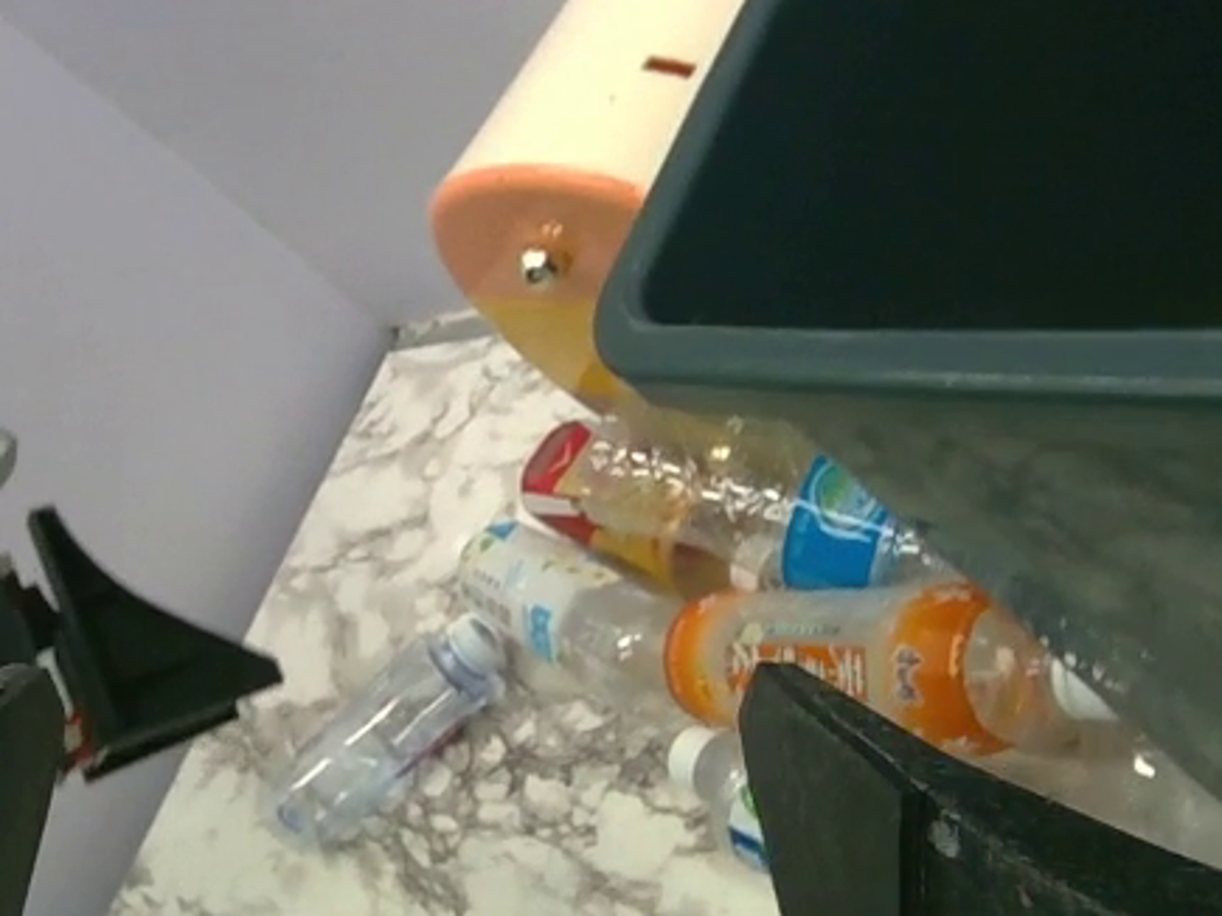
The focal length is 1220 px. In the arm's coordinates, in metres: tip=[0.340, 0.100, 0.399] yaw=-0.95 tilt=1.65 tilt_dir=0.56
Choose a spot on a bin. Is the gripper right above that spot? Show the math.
Bin: at (1122, 94)
Going straight down, the gripper lands: below the image
Gap right in the image ≈ 0.125 m
Gap up in the image ≈ 0.217 m
Image right, in the arm's axes = (cos(yaw), sin(yaw)) = (cos(-0.95), sin(-0.95)) = (0.582, -0.813)
Image up, in the arm's axes = (-sin(yaw), cos(yaw)) = (0.813, 0.582)
Move = gap right × image right + gap up × image up = 0.125 × (0.582, -0.813) + 0.217 × (0.813, 0.582) = (0.249, 0.025) m
New position = tip + move = (0.340, 0.100) + (0.249, 0.025) = (0.589, 0.125) m
Distance to move = √(0.249² + 0.025²) = 0.250 m
Lined up (within 0.02 m)? 0.250 ≥ 0.02, so no
